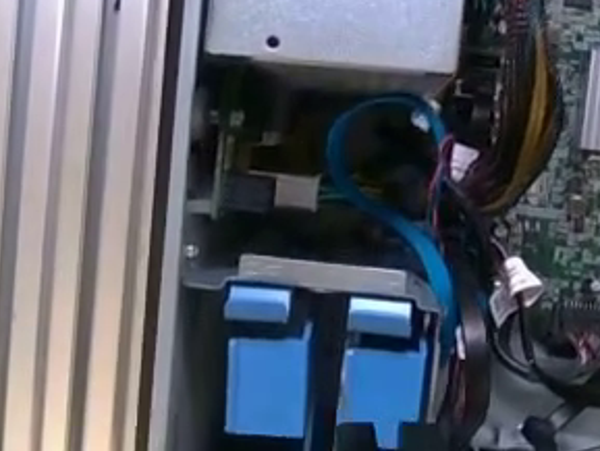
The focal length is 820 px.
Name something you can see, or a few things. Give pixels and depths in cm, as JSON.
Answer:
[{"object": "disk", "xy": [383, 364], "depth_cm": 21.5}]

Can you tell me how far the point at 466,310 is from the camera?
248 mm

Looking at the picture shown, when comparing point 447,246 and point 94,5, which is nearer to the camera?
point 447,246

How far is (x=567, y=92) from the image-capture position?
334 mm

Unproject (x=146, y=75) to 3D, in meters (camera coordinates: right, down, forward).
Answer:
(-0.070, -0.068, 0.373)

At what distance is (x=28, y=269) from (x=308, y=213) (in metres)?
0.174

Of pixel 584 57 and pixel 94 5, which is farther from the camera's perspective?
pixel 94 5

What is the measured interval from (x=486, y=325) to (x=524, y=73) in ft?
0.267

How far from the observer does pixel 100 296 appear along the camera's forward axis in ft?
1.255

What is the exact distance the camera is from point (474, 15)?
1.039 feet

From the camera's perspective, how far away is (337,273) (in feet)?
0.703

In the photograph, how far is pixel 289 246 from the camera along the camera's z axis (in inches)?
9.56

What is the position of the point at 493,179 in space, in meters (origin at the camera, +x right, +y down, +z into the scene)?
(0.066, -0.016, 0.280)

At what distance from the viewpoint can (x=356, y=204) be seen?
0.273 meters

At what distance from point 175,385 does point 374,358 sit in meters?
0.052

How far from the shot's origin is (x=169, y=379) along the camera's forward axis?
0.208 metres

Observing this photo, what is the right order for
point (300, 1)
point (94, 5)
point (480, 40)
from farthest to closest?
point (94, 5)
point (480, 40)
point (300, 1)

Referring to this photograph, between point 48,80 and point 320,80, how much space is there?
0.618 feet
